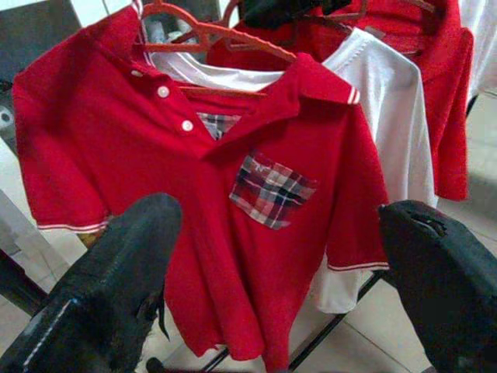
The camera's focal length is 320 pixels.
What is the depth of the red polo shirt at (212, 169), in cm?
38.1
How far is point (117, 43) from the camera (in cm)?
28.0
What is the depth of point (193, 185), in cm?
36.4
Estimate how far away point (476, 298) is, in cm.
6.3
